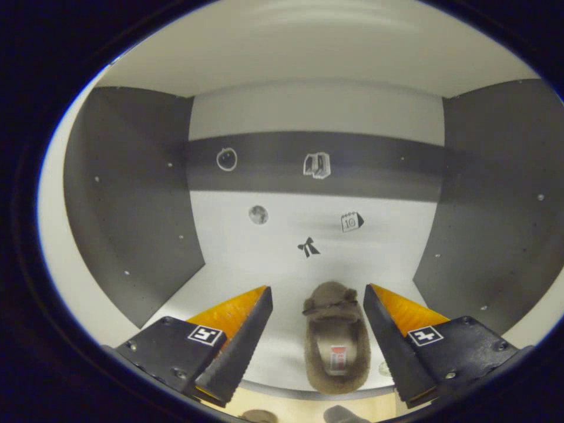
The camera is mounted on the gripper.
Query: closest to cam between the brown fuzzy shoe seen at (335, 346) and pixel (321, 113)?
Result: The brown fuzzy shoe seen at (335, 346) is the nearer one.
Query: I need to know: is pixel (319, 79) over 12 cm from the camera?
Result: Yep.
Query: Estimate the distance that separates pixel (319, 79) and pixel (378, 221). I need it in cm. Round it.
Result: Close to 31 cm.
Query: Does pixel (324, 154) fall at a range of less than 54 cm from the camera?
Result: Yep.
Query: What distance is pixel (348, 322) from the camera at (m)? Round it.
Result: Maybe 0.19 m.
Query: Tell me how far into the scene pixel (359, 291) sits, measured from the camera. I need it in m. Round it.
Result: Its depth is about 0.34 m.
